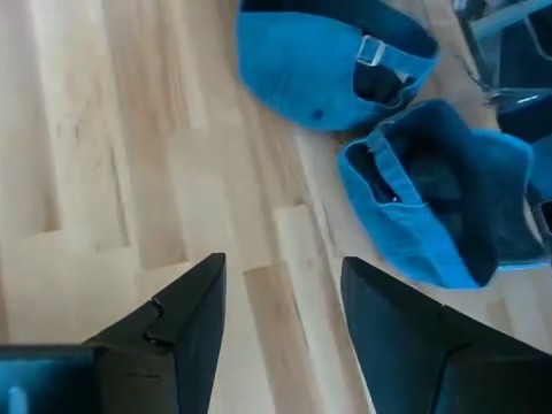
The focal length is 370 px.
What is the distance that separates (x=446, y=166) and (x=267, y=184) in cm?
22.1

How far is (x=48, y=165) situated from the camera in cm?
28.7

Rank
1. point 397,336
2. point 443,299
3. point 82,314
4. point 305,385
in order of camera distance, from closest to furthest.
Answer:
point 397,336 → point 82,314 → point 305,385 → point 443,299

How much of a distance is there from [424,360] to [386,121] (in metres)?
0.284

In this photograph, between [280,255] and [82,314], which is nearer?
[82,314]

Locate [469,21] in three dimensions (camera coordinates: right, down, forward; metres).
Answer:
(0.285, -0.274, 0.559)

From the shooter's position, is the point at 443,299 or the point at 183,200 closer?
the point at 183,200

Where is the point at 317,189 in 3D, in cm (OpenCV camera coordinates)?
(4.2, -1.8, 37.9)

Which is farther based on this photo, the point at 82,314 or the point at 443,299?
the point at 443,299

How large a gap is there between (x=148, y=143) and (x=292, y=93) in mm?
143

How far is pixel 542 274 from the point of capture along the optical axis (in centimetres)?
47.3

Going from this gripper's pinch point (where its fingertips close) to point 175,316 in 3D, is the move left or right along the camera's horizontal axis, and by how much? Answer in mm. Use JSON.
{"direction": "left", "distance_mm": 23}

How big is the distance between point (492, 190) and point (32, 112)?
1.605ft

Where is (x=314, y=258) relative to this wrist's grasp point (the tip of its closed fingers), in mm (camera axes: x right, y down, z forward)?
(31, 29, 248)

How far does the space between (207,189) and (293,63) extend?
0.467ft

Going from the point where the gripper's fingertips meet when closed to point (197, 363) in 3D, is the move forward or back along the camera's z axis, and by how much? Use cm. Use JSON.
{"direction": "back", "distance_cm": 3.9}

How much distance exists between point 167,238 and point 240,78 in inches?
7.09

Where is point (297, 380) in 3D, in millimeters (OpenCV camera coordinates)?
(18, 149, 320)

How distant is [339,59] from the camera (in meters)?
0.336

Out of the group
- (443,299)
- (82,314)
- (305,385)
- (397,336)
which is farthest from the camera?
(443,299)

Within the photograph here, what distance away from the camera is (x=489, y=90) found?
0.530 m

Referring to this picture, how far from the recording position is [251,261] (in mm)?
332

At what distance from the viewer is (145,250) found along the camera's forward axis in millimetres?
299

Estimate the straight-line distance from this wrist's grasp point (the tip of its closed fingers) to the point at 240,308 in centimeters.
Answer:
22.1

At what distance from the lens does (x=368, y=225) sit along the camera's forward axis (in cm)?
37.5

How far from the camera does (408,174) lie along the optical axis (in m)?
0.418

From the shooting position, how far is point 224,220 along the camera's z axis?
0.333m
